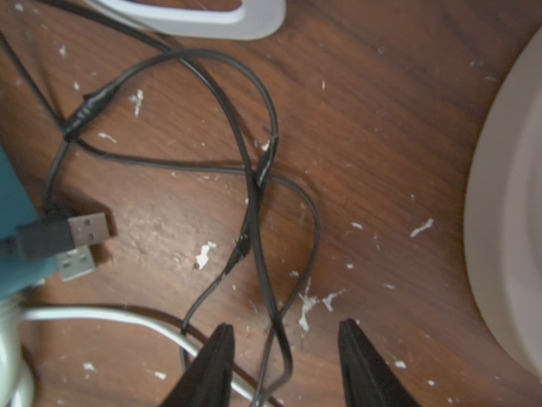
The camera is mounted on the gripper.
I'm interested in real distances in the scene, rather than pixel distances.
Operator: Say how far point <413, 200> is from point <230, 237>. Tell me briefly.
Robot: 8.9 cm or so.
Operator: camera to point <413, 200> distance pls
Tell me briefly.
Robot: Approximately 10.9 cm.
Operator: How far into the scene is point <179, 205>, counting from the camera? Tell me briefly.
Robot: Depth: 10.7 cm.
Operator: How far off is point <322, 204> from whoever took this picture? Tell me briefly.
Robot: Estimated at 10.9 cm.
Operator: I want to know how far point <522, 256> is from point <322, 204>. Tell me briefly.
Robot: Best guess: 8.4 cm.
Operator: Range to point <230, 237>? Tell me briefly.
Robot: It's 11.0 cm away.
Operator: Camera-to-point <13, 296> range? Tell me briefly.
Robot: Point <13, 296> sits about 10.4 cm away.
